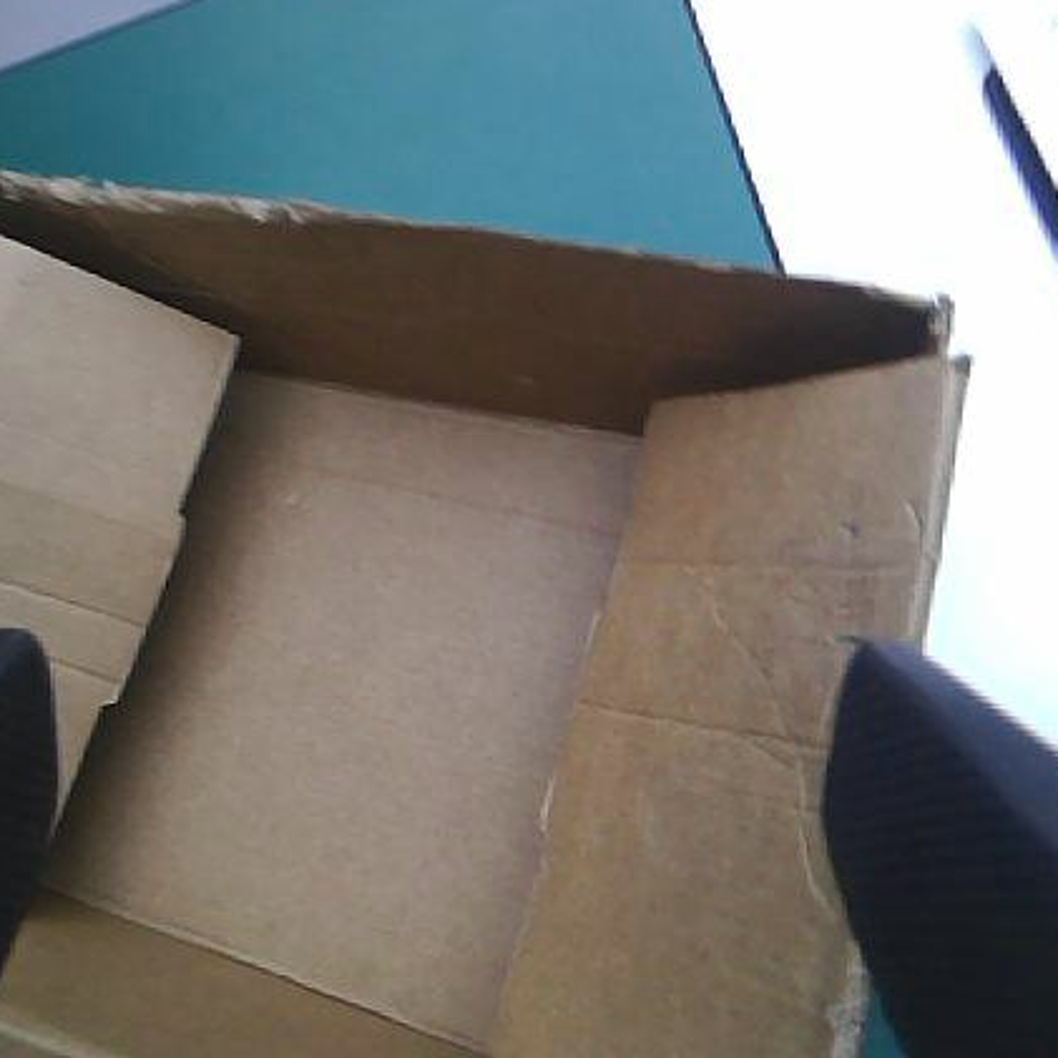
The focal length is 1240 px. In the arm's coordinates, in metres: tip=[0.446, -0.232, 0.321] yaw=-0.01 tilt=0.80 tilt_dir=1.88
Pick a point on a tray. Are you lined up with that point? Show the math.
Tray: at (380, 609)
Spot straight below the gripper: (703, 847)
Offset right in the image ≈ -0.097 m
Offset up in the image ≈ 0.070 m
Image right, in the arm's axes = (cos(yaw), sin(yaw)) = (cos(-0.01), sin(-0.01)) = (1.000, -0.010)
Image up, in the arm's axes = (-sin(yaw), cos(yaw)) = (0.010, 1.000)
Move = offset right · image right + offset up · image up = -0.097 · (1.000, -0.010) + 0.070 · (0.010, 1.000) = (-0.096, 0.071) m
Target = tip + move = (0.446, -0.232) + (-0.096, 0.071) = (0.350, -0.161) m
Distance to move = √((-0.096)² + 0.071²) = 0.119 m
Lined up (within 0.02 m)? 0.119 ≥ 0.02, so no
